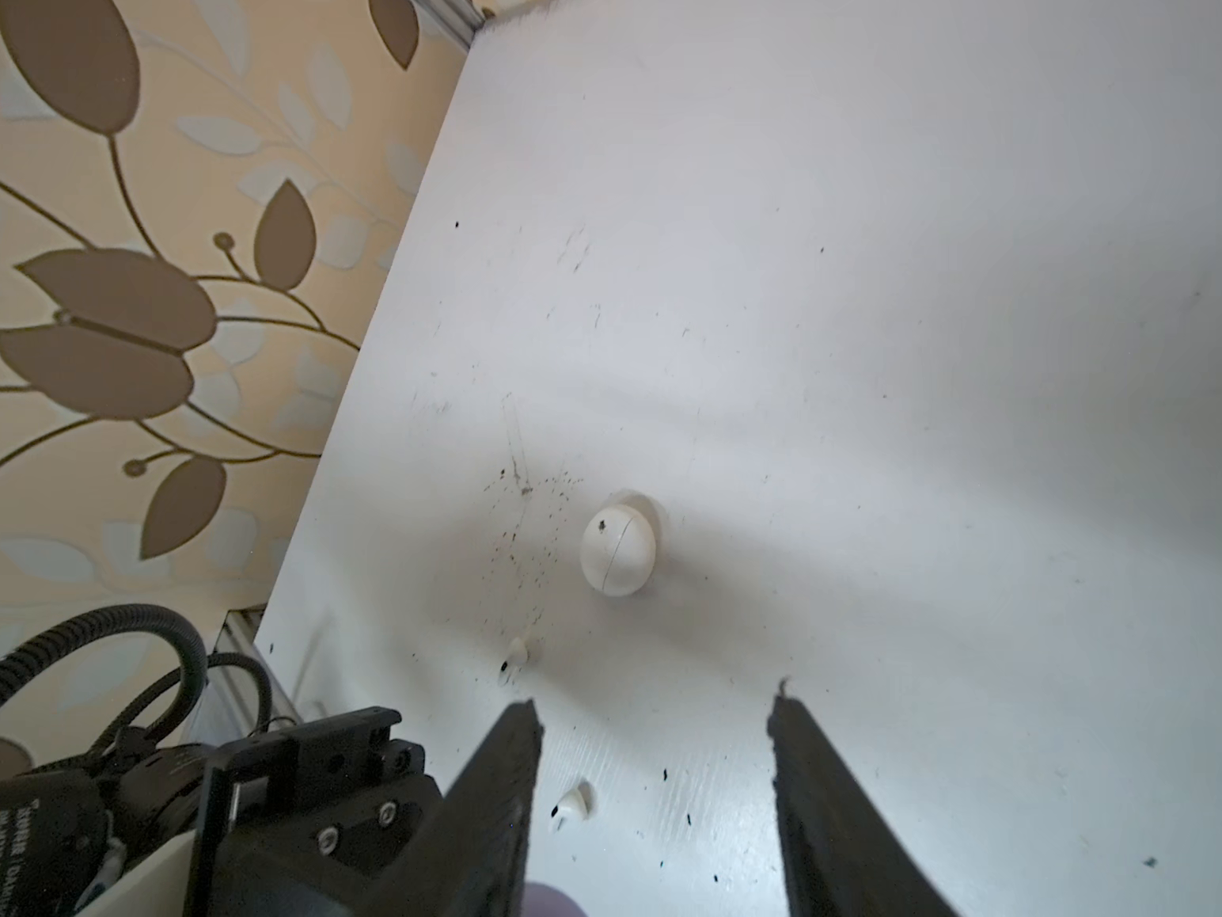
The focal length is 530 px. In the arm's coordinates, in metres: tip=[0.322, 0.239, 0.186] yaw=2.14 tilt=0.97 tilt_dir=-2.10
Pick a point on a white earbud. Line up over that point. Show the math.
White earbud: at (516, 653)
Spot straight below the gripper: (871, 677)
Error right in the picture ≈ -0.219 m
Error up in the picture ≈ 0.008 m
Picture right, in the arm's axes = (cos(yaw), sin(yaw)) = (cos(2.14), sin(2.14)) = (-0.539, 0.842)
Picture up, in the arm's axes = (-sin(yaw), cos(yaw)) = (-0.842, -0.539)
Move = error right × picture right + error up × picture up = -0.219 × (-0.539, 0.842) + 0.008 × (-0.842, -0.539) = (0.111, -0.189) m
Target = tip + move = (0.322, 0.239) + (0.111, -0.189) = (0.433, 0.050) m
Length of the move = √(0.111² + (-0.189)²) = 0.219 m
Lined up to begin with (within 0.02 m)? 0.219 ≥ 0.02, so no
